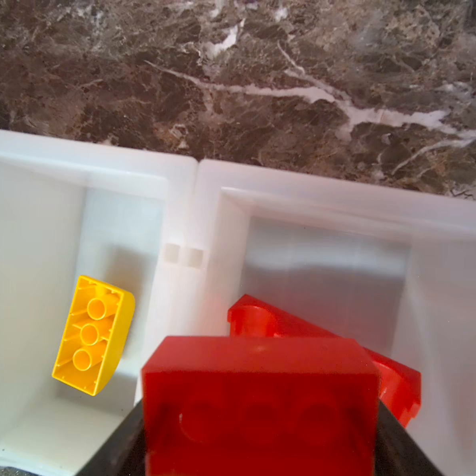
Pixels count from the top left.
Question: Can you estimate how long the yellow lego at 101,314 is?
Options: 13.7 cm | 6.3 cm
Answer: 6.3 cm

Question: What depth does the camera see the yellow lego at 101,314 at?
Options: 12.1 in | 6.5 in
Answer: 6.5 in

